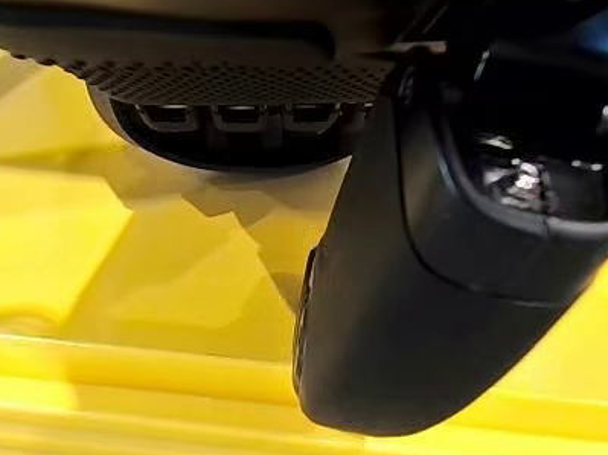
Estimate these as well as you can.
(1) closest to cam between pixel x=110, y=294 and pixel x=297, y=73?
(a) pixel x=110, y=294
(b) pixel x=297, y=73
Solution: b
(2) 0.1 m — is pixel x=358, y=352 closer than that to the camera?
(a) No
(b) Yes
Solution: b
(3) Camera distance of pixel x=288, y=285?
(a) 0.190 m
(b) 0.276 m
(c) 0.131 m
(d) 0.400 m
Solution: c
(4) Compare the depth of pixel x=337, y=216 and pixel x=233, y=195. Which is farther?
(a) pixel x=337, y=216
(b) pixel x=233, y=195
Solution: b
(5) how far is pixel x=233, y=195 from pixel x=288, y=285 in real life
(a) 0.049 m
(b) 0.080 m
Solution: a
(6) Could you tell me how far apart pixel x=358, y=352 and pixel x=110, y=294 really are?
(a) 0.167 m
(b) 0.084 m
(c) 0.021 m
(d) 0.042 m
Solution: b
